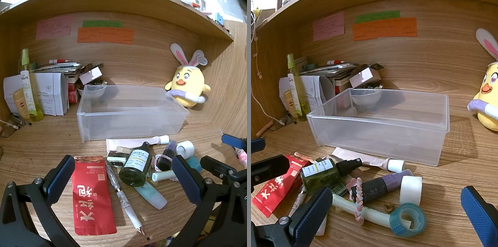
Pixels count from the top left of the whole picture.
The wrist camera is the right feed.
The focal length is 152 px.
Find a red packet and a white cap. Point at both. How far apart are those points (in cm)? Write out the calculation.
Red packet: at (278, 188), depth ≈ 18.0 cm
White cap: at (411, 189), depth ≈ 17.4 cm
Offset across the image ≈ 20.6 cm
Depth offset = 18.0 - 17.4 = 0.6 cm
Total distance = √(offset across the image² + depth offset²) = √(20.6² + 0.6²) = 20.6 cm
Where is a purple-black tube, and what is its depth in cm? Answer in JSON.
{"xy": [381, 186], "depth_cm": 19.4}
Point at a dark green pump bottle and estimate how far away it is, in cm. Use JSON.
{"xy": [325, 173], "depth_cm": 18.1}
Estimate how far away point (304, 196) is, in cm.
19.3
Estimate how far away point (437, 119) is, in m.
0.357
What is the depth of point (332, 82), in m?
0.389
